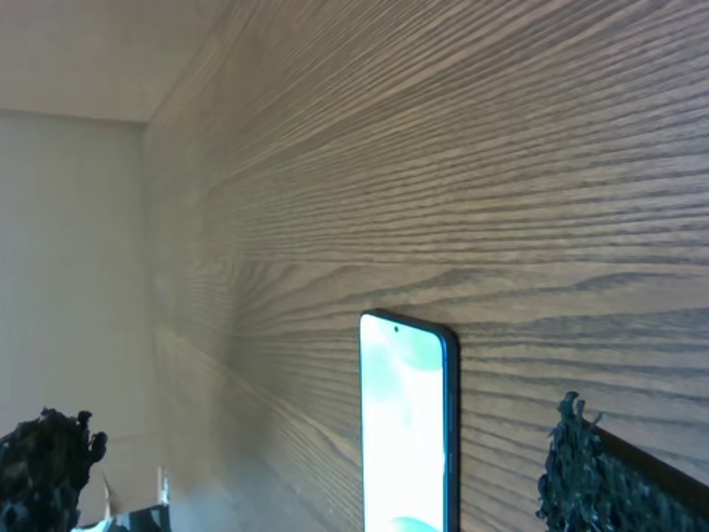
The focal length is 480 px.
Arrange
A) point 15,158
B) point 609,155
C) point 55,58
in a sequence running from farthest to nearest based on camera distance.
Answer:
point 15,158 > point 55,58 > point 609,155

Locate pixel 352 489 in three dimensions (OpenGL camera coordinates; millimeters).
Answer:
(-2, -151, -324)

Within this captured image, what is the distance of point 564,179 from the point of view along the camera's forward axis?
7.12 inches

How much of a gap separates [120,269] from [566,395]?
35.14 inches

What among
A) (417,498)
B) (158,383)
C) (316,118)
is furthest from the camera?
(158,383)

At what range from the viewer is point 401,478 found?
26.2 centimetres

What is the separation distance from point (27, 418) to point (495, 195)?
952 mm

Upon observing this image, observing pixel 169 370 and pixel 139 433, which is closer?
pixel 169 370

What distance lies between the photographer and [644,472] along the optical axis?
0.07 meters

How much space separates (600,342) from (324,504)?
264mm

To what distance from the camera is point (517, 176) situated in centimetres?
19.8

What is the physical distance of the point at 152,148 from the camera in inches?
32.16

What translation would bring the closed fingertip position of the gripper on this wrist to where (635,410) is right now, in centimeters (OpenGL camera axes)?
(10.1, -1.4, -7.1)

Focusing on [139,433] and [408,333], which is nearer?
[408,333]

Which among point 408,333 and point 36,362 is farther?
point 36,362

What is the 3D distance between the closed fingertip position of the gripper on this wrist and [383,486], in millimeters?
208

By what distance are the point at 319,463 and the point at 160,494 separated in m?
0.78

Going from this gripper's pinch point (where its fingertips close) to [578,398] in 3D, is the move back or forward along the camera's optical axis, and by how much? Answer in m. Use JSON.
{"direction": "forward", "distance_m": 0.088}

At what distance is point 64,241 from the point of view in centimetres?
84.4

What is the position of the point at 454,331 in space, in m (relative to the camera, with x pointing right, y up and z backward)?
(0.047, -0.032, -0.234)

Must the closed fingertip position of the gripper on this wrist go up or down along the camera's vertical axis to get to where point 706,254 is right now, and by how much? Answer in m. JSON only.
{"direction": "up", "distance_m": 0.038}

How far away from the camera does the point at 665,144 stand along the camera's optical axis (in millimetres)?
153

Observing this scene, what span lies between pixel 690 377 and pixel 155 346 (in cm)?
92.0

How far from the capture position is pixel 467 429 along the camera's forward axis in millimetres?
232

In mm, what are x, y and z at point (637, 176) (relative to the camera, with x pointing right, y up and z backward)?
(91, 29, -160)

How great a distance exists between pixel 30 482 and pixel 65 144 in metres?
0.93

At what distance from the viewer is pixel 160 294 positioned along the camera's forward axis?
2.750 ft
